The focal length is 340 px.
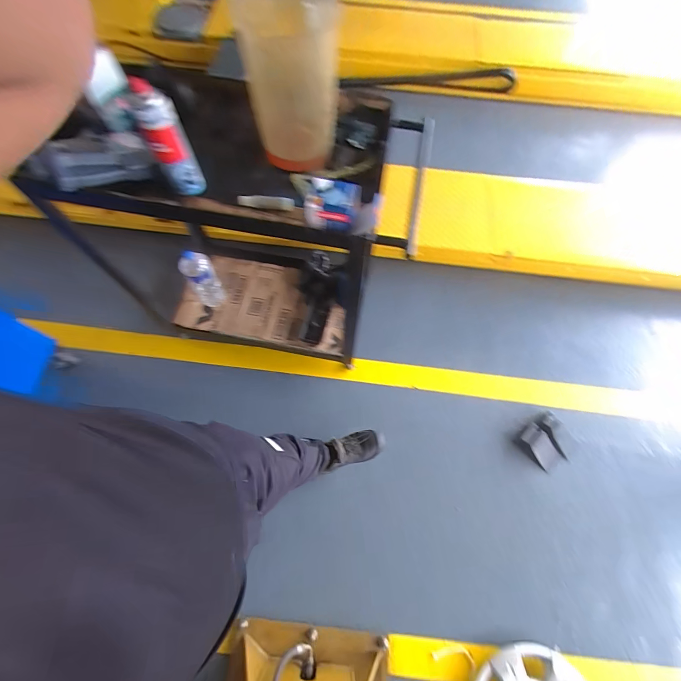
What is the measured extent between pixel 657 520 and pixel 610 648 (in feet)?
1.616

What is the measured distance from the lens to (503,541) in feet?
4.030

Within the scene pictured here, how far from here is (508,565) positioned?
1.185 m

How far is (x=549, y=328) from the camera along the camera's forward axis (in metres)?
1.645

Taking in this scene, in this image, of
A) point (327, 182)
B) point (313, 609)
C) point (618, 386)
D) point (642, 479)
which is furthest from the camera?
point (618, 386)

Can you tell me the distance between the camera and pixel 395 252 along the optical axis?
1600mm

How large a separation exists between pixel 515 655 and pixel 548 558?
0.315m

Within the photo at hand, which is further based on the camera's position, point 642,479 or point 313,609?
point 642,479

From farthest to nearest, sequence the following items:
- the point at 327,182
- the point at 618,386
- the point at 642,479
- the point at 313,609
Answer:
1. the point at 618,386
2. the point at 642,479
3. the point at 313,609
4. the point at 327,182

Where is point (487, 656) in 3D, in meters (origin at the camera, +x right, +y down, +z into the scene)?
(0.454, 0.975, 1.050)

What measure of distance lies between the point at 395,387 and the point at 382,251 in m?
0.640

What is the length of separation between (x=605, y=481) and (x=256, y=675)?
4.510ft

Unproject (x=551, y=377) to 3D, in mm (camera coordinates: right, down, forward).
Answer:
(1019, 179, 1642)

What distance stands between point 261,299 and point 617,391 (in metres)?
1.654

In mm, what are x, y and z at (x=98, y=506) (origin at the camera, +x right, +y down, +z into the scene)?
(-177, 121, 249)

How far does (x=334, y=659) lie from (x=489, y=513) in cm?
71.0

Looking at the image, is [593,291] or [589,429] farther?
[593,291]

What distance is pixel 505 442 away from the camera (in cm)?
134.8

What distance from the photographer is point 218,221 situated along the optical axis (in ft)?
2.444

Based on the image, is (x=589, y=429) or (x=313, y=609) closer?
(x=313, y=609)

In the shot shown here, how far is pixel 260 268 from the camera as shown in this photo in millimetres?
1590

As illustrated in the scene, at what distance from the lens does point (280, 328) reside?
1462mm

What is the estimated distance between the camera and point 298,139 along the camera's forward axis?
34.27 inches
